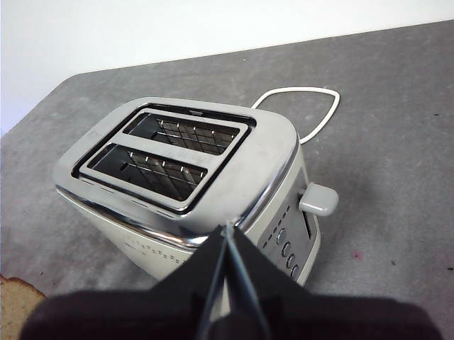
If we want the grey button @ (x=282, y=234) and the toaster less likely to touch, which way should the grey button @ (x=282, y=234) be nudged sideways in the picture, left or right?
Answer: right
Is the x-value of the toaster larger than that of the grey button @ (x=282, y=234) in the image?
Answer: no
